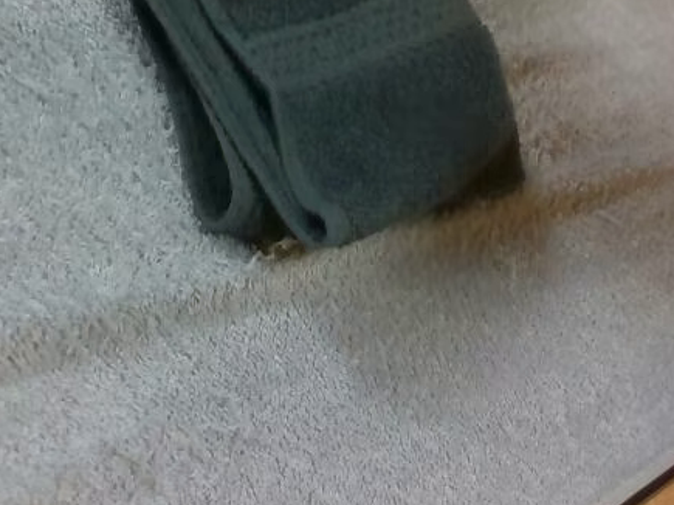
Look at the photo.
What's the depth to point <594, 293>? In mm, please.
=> Somewhere near 420 millimeters.
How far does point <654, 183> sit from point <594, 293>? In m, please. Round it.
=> Roughly 0.08 meters.
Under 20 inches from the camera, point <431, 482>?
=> Yep.
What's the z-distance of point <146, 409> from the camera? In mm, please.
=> Around 288 millimeters.
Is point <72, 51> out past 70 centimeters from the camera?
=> Nope.
